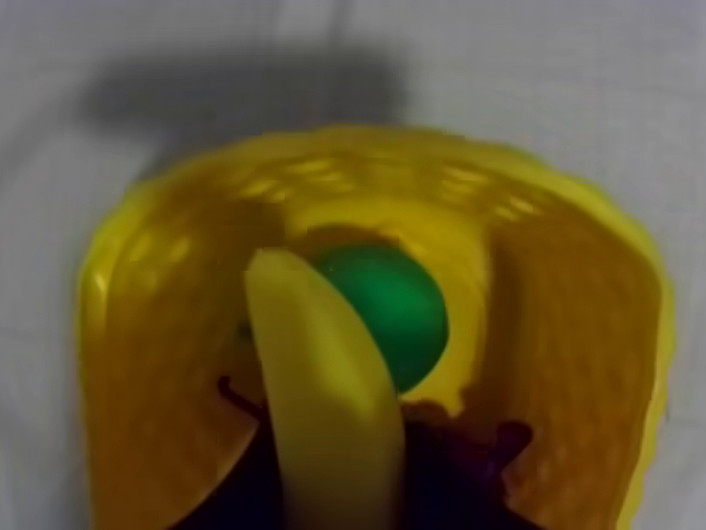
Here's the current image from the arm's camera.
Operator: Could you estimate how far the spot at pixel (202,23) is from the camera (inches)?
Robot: 10.5 in
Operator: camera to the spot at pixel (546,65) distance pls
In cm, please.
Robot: 25.0 cm
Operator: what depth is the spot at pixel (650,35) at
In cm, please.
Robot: 24.0 cm
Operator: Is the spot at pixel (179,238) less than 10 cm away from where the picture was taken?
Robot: no
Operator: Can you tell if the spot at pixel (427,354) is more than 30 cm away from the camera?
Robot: no
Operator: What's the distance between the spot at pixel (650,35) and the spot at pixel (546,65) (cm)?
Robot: 6.5 cm
